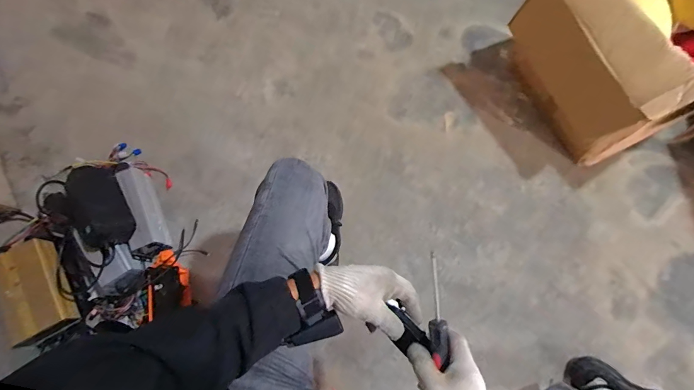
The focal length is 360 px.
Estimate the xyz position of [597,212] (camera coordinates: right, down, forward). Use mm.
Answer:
(738, 52, 1091)

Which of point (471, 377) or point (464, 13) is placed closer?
point (471, 377)

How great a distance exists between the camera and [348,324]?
96.4 cm

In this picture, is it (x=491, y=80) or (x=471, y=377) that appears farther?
(x=491, y=80)

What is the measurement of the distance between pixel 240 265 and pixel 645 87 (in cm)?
87.5

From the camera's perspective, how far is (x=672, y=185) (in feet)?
3.72

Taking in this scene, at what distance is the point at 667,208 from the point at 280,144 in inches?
46.35

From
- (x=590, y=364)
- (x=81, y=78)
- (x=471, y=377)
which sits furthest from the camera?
(x=81, y=78)

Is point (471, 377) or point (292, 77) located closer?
point (471, 377)

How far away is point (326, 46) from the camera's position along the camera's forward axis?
1.19 meters

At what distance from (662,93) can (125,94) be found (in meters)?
1.45

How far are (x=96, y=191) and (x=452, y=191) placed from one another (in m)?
0.97

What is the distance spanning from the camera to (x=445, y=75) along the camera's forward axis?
3.877ft

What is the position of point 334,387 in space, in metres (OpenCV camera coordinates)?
(-0.033, 0.491, 0.926)

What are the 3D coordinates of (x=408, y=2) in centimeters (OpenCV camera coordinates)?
(20.9, -65.8, 123.8)

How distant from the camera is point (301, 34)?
3.888 feet

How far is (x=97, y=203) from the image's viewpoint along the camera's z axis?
0.90m

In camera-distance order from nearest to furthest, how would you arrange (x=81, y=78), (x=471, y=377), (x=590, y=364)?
(x=471, y=377) < (x=590, y=364) < (x=81, y=78)

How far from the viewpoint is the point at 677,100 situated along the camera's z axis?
0.75m

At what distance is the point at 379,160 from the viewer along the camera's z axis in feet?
3.59

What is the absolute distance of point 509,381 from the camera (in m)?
0.95

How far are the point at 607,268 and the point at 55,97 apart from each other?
1772 millimetres

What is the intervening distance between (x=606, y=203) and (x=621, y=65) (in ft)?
1.56
